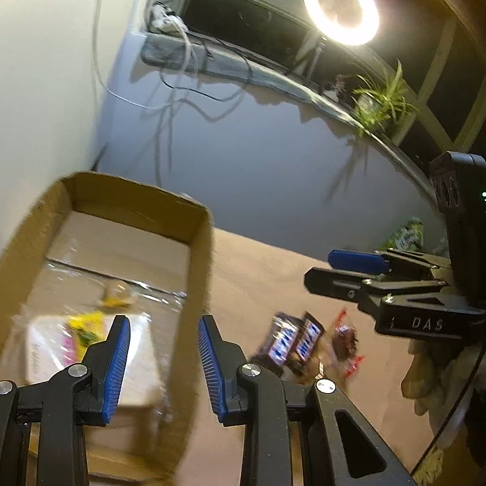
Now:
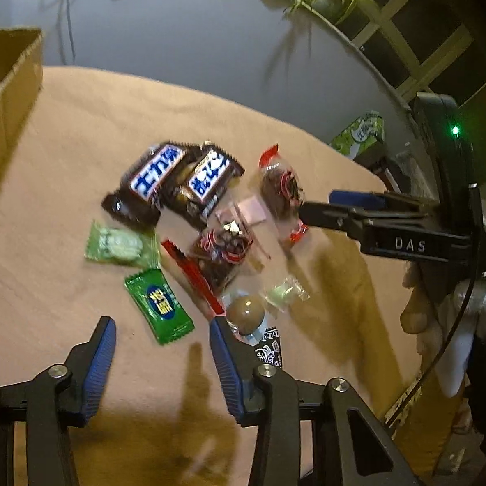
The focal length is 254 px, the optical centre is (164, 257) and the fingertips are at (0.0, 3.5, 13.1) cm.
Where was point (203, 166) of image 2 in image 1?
[305, 335]
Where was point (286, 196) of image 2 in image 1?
[347, 347]
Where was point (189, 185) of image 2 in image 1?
[297, 350]
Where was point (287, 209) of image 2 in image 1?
[347, 355]
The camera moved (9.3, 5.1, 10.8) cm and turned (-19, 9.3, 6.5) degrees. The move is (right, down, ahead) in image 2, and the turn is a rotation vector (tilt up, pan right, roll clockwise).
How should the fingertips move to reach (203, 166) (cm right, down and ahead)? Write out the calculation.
Match in image 1: (305, 335)
Lens distortion: too large to triangulate
Depth: about 17.7 cm
Right of the camera: about 2.9 cm
Down from the camera: about -6.7 cm
Offset = (right, down, depth) - fingertips = (2.9, -6.7, 17.7) - (0.0, 3.5, 13.1) = (2.9, -10.2, 4.6) cm
Between the fingers? no
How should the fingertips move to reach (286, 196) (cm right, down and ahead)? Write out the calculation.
Match in image 1: (347, 347)
Lens distortion: too large to triangulate
Depth: about 19.2 cm
Right of the camera: about 10.2 cm
Down from the camera: about -5.1 cm
Offset = (right, down, depth) - fingertips = (10.2, -5.1, 19.2) - (0.0, 3.5, 13.1) = (10.2, -8.6, 6.1) cm
Between the fingers? no
